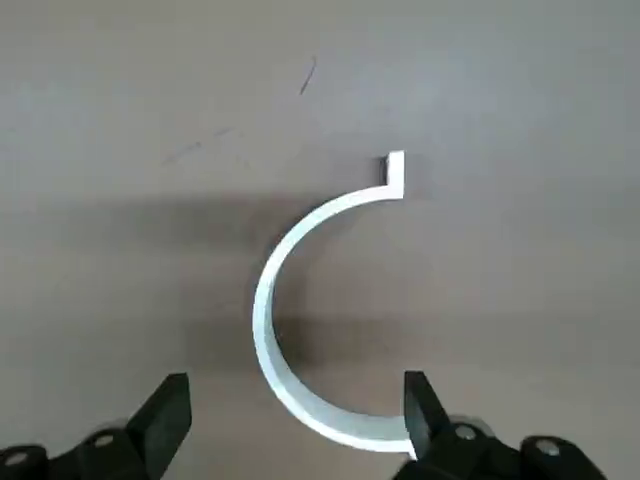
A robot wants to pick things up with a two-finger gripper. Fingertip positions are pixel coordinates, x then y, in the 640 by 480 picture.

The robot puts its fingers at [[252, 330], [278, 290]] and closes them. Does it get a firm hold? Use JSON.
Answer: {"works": false, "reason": "finger_hits_object"}

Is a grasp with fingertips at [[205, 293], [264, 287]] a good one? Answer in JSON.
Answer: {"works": false, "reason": "finger_hits_object"}

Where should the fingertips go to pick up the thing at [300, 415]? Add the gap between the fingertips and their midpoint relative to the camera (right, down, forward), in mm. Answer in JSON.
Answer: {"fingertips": [[239, 311], [290, 310]], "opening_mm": 30, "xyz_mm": [-33, 40, 226]}

